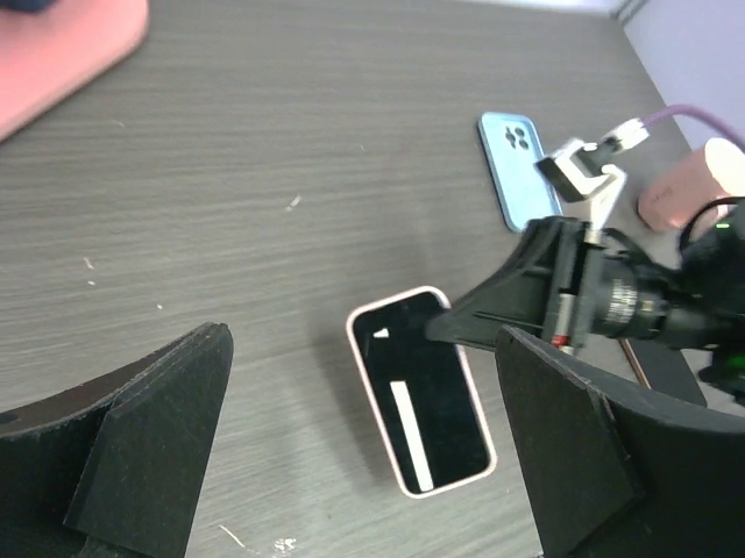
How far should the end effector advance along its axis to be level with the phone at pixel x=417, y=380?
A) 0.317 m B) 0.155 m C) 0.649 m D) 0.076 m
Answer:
D
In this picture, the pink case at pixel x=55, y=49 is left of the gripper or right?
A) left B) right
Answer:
A
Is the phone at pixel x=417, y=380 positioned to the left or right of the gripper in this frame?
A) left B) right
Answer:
B
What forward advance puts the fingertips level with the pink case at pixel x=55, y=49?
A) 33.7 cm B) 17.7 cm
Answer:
A
